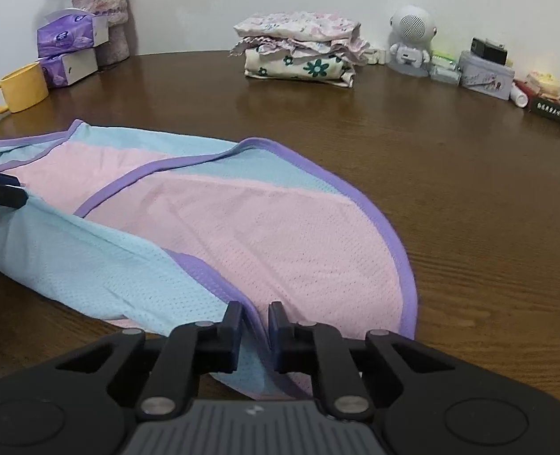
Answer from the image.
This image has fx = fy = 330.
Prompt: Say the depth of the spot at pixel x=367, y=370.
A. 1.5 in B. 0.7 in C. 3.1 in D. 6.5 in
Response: C.

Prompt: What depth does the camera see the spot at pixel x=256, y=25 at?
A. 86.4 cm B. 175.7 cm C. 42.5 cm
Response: C.

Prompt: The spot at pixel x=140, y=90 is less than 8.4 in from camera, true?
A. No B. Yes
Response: A.

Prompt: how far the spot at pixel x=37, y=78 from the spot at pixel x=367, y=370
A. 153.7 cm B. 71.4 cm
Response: B.

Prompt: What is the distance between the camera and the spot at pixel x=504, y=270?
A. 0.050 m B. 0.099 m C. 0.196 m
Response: C.

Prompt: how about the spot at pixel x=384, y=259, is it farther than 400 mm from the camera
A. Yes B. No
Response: B.

